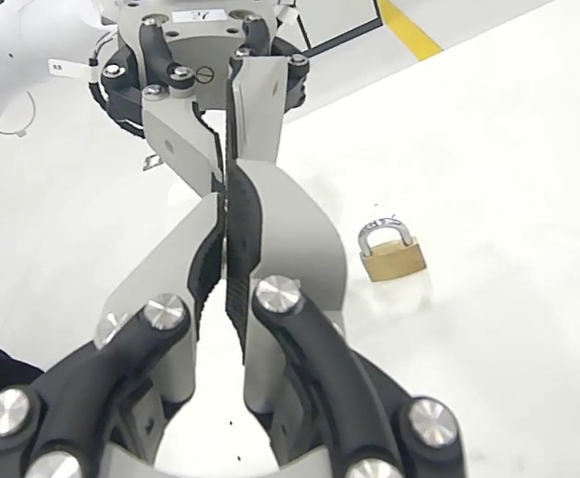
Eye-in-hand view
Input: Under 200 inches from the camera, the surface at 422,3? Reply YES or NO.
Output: YES
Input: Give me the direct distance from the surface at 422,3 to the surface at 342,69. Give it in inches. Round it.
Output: about 21 inches
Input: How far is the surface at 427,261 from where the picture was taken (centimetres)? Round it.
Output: about 37 centimetres
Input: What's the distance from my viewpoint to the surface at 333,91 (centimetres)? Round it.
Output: about 197 centimetres
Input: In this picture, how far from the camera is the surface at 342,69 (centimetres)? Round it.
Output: about 206 centimetres
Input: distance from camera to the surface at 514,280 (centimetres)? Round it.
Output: about 34 centimetres
